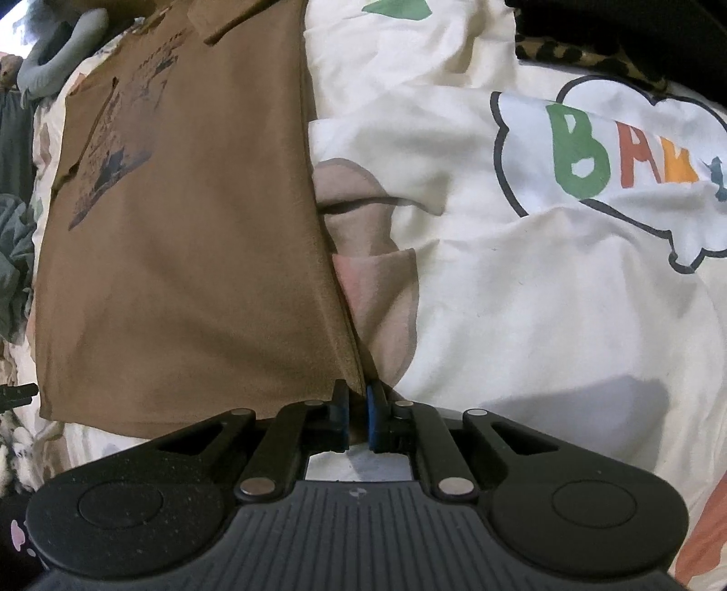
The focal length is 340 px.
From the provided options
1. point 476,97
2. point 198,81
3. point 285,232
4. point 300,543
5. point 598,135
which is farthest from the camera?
point 198,81

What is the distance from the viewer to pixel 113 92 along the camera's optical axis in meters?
0.345

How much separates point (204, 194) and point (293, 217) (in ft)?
0.294

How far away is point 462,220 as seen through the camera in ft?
0.494

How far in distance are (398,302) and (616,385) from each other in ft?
0.350

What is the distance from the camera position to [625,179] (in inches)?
4.29

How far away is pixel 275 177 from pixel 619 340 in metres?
0.195

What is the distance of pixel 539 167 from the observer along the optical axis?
0.127 meters

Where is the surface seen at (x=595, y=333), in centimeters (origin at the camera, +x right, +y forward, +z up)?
(9.5, 11.6, -0.9)

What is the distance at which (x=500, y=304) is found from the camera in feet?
0.458

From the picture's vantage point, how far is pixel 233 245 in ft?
0.622

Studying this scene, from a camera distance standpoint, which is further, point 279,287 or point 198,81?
point 198,81

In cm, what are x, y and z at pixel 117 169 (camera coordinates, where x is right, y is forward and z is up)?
(-28.1, 28.2, 16.2)

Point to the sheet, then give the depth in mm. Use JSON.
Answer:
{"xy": [545, 296], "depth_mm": 129}

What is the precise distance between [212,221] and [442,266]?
0.150m

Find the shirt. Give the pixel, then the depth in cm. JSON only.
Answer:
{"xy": [182, 255], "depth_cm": 20.7}

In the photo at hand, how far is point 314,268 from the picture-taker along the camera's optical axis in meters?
0.163

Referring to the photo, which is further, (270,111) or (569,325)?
(270,111)

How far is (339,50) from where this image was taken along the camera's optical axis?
19.1 cm
